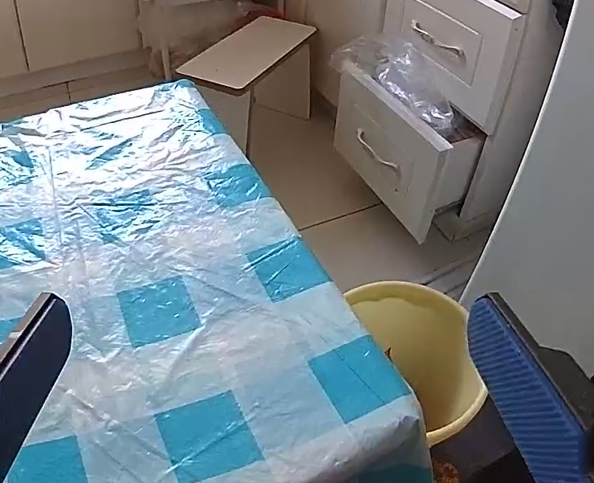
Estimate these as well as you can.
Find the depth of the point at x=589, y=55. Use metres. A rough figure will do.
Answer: 0.42 metres
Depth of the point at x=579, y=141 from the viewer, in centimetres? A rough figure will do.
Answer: 47 centimetres
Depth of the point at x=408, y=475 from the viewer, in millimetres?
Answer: 310 millimetres
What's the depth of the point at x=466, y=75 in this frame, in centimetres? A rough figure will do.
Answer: 77 centimetres
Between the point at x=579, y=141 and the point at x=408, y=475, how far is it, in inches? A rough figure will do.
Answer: 15 inches
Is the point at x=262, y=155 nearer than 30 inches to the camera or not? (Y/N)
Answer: N
